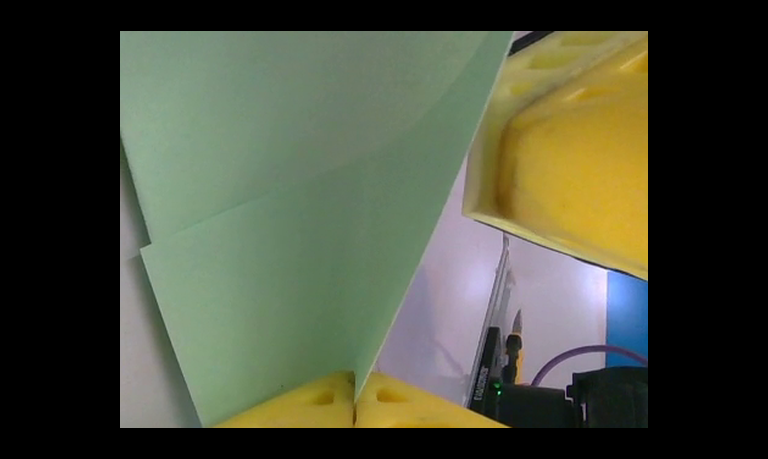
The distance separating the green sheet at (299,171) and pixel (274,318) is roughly 2.6 cm.
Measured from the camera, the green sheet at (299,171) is 7.2 cm away.
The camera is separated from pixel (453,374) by 32.0 cm.
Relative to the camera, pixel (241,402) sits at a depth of 8.4 cm.
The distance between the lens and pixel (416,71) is 6.7 cm.
